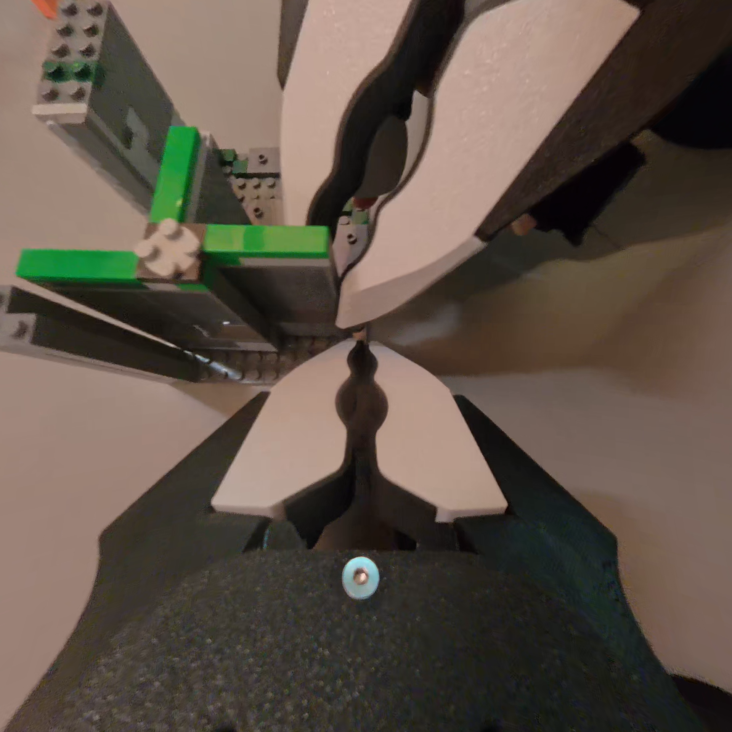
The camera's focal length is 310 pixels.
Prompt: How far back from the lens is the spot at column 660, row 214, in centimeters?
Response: 15.9

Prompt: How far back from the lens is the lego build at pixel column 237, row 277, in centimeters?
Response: 8.9

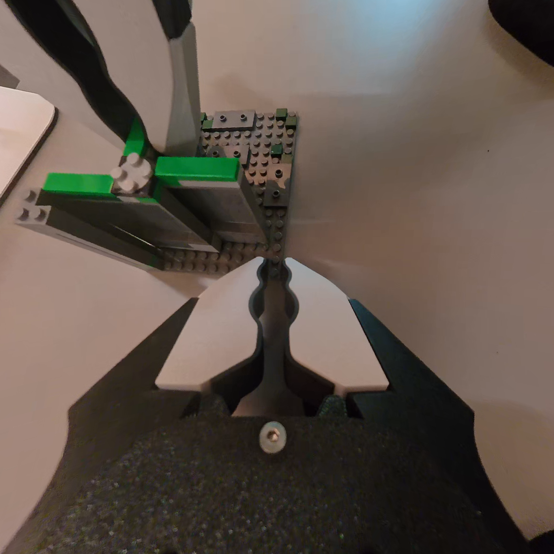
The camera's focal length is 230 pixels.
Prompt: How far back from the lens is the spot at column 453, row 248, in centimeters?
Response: 13.6

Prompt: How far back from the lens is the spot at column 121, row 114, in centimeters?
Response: 9.2

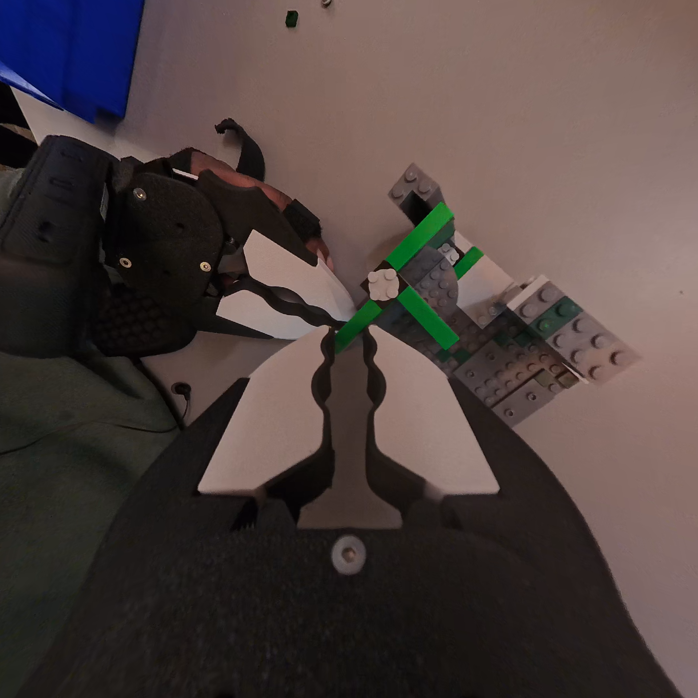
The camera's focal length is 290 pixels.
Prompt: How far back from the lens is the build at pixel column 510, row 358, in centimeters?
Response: 18.2

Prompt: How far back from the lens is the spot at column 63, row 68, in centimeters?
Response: 25.3

